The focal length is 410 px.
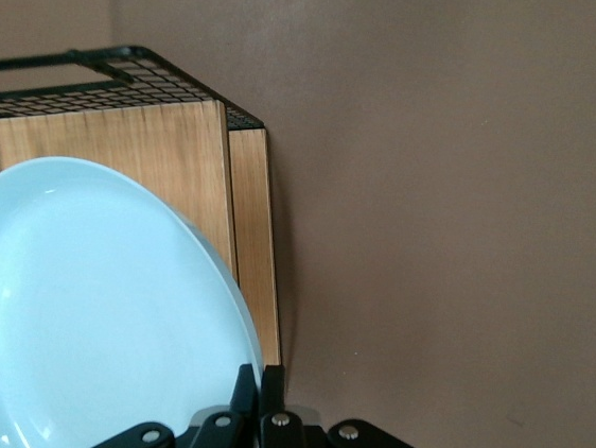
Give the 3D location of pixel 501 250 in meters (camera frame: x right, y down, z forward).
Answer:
(0.195, 0.025, 0.396)

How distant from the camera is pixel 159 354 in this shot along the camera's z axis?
174mm

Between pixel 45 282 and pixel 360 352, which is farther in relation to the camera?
pixel 360 352

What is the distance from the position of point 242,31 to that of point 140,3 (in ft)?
0.344

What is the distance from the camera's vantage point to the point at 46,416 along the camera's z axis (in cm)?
18.8

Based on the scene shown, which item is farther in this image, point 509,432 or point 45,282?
point 509,432

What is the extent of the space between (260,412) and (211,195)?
0.494ft

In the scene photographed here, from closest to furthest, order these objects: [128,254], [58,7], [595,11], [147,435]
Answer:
[147,435] < [128,254] < [595,11] < [58,7]

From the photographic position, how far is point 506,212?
391 mm

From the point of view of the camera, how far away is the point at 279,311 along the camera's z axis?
42.3 centimetres

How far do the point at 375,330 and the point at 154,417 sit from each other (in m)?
0.280

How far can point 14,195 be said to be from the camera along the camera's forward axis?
170 mm

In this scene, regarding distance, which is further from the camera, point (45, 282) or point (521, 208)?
point (521, 208)

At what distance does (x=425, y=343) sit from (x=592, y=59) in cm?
29.8

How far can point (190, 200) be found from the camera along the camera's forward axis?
25.0 cm

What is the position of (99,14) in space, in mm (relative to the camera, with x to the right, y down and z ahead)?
(-196, -207, 404)

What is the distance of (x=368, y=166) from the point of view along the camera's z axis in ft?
1.305

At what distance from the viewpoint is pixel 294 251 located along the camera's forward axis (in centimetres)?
41.3

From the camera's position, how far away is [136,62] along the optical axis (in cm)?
16.8

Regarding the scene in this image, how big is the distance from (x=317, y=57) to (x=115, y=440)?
36.1cm

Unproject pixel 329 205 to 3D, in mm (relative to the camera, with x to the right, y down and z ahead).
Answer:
(31, -18, 406)

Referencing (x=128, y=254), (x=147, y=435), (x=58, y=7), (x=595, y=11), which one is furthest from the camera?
(x=58, y=7)

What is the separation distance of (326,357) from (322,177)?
7.30 inches
